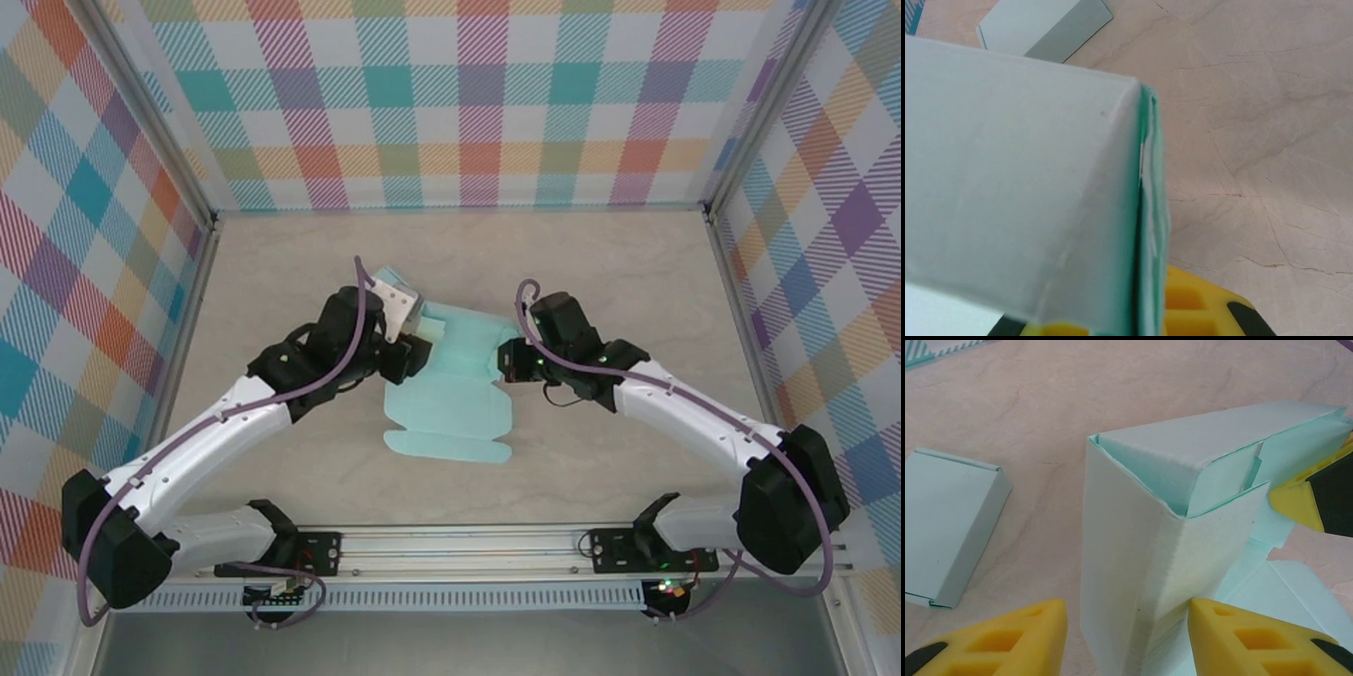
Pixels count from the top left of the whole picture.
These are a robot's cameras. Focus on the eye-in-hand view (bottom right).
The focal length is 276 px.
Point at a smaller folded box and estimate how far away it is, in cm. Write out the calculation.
Location: (954, 529)
Edge pixels: (927, 606), (962, 457)
Size in the image = √((962 - 927)² + (606 - 457)²) = 153 px
Actual size ≈ 15.8 cm
Distance = focal length · actual size / size in the image = 276 · 15.8 / 153 = 28.5 cm
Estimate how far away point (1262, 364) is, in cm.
47.6
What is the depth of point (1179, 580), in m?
0.08
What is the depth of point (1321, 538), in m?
0.34
